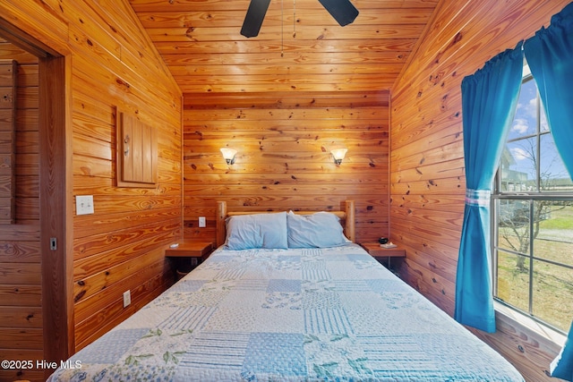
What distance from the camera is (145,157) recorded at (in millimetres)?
2076

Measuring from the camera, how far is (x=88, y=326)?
4.88 feet

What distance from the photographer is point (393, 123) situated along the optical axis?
8.81ft

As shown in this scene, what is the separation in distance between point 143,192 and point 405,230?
2575 mm

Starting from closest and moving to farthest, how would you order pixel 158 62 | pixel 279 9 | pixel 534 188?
pixel 534 188, pixel 279 9, pixel 158 62

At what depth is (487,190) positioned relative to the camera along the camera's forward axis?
1357 millimetres

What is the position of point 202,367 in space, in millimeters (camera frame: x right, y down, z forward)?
(-270, 569, 750)

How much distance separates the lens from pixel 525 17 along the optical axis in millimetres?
1168

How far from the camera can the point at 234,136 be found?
2775 mm

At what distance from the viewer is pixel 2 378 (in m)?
1.49

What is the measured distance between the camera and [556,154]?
3.76 feet

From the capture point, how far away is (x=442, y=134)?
5.96 ft

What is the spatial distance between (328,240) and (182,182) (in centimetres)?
183

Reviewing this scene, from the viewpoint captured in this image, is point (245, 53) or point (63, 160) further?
point (245, 53)

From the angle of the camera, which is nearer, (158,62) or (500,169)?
(500,169)

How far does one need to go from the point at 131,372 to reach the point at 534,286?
1.87 metres

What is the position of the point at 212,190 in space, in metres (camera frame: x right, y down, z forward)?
(-0.89, -0.01, 2.80)

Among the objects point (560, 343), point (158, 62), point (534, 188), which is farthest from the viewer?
point (158, 62)

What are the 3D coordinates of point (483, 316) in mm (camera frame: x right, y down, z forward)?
(1113, 710, 1316)

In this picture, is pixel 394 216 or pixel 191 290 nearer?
pixel 191 290

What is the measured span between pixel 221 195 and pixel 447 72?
244cm

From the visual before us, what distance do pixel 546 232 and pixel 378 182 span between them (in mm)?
1635

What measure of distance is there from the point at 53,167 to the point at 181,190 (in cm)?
146
